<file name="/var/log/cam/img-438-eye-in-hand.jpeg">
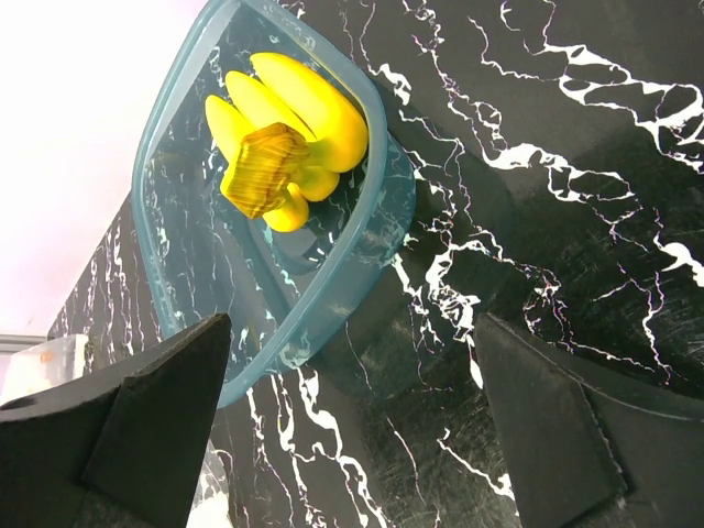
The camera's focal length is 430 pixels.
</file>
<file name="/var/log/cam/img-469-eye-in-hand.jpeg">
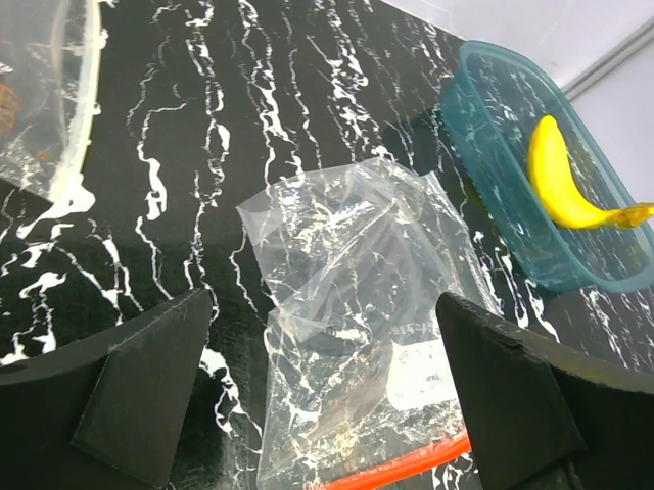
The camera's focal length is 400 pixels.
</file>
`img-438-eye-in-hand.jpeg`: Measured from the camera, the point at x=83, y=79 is 57 cm away.
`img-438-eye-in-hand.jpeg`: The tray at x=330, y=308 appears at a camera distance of 26 cm.
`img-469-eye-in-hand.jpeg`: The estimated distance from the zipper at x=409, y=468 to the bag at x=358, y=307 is 12 cm.
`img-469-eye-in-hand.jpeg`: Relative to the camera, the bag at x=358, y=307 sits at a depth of 33 cm.
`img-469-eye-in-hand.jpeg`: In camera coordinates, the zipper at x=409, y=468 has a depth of 29 cm.
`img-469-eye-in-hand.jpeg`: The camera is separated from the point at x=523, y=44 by 76 cm.
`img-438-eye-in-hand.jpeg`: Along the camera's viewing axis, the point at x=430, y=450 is 25 cm out.
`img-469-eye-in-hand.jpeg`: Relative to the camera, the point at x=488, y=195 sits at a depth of 49 cm.
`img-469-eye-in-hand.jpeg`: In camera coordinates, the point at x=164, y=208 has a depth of 29 cm.
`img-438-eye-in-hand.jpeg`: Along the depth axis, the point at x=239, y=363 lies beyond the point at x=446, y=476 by 16 cm.
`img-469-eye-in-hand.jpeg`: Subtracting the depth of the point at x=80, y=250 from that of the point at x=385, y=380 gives 7 cm.
